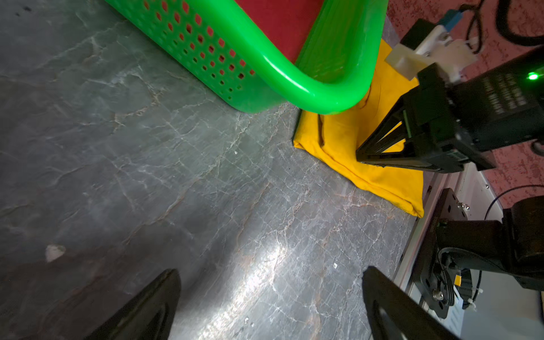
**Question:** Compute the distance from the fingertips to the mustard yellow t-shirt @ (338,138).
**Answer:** about 17.7 centimeters

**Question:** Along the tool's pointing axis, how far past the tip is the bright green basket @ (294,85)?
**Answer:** about 3.7 centimeters

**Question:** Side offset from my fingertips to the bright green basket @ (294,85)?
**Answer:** 1.2 centimeters to the right

